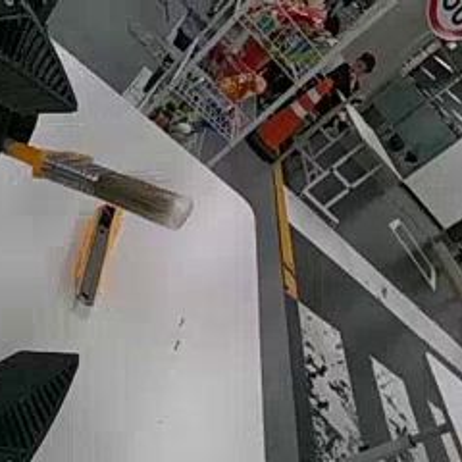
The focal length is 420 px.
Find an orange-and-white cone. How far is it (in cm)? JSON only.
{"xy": [283, 124], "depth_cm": 330.1}
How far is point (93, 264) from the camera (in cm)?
43.8
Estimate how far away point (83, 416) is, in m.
0.349
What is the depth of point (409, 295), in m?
4.290
